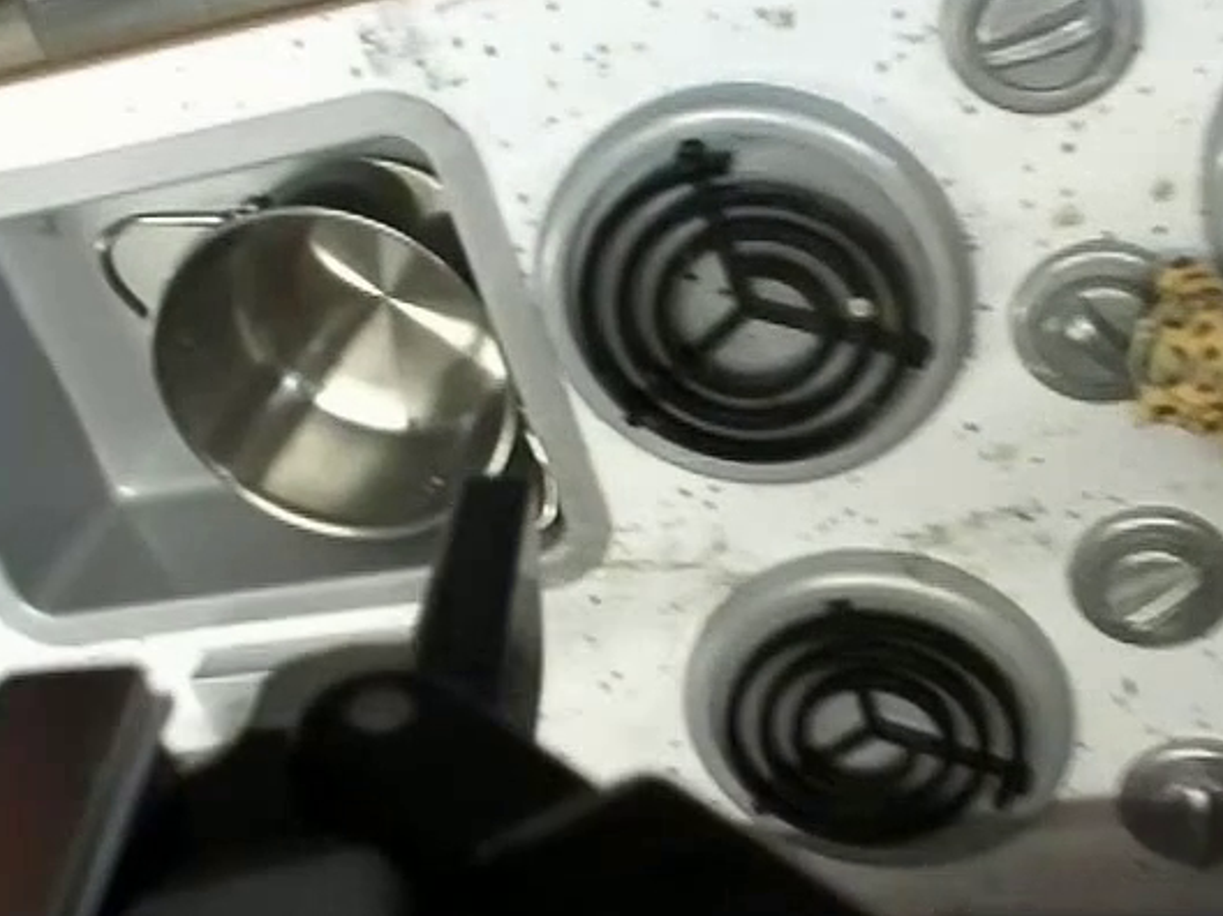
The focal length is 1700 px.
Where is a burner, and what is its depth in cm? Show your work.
Position in the image: (870, 711)
Edge pixels: (737, 776), (1001, 671)
Span in pixels = √((1001 − 737)² + (776 − 671)²) = 284 px
Real span ≈ 10.6 cm
Distance = focal length × real span ÷ span in pixels = 1700 × 10.6 ÷ 284 = 63.5 cm
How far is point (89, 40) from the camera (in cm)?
53.9
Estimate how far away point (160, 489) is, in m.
0.65
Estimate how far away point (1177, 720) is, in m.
0.59
